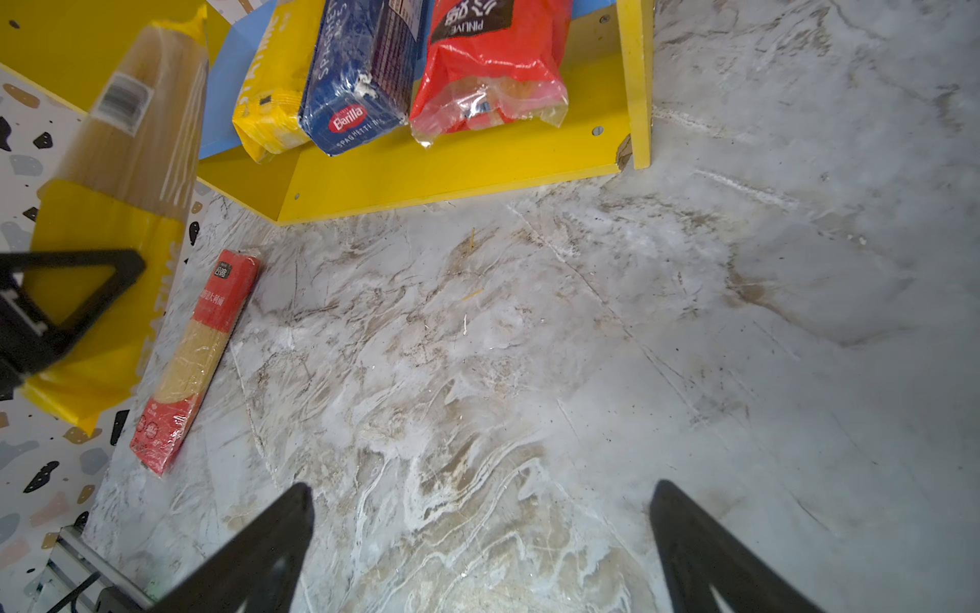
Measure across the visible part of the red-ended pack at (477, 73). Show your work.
Actual size ≈ 6.3 cm
Opposite edges: (424, 73), (559, 73)
Size in pixels = 559 - 424 = 135 px
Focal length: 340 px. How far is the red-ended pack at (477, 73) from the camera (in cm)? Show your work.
Depth = focal length * actual size / size in pixels = 340 * 6.3 / 135 = 15.9 cm
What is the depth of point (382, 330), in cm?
36.4
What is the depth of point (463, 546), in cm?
25.8
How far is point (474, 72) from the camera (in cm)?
16.0
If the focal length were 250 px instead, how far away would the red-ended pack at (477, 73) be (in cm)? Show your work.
Depth = focal length * actual size / size in pixels = 250 * 6.3 / 135 = 11.7 cm
